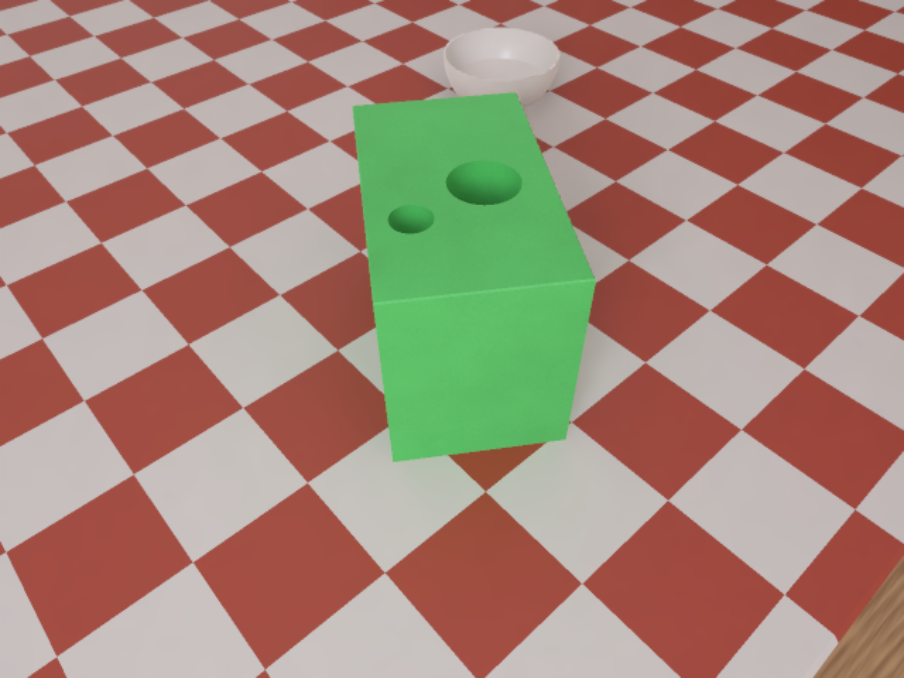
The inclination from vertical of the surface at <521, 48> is 16 deg.
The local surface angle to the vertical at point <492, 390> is 0 deg.
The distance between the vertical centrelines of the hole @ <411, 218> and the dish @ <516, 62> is 22.6 cm.
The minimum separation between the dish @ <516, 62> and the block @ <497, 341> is 11.4 cm.
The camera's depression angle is 47 deg.
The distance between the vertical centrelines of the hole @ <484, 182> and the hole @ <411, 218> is 2.9 cm.
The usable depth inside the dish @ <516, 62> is 1.7 cm.
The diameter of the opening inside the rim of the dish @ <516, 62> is 6.4 cm.
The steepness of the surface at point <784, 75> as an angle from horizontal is 0 deg.
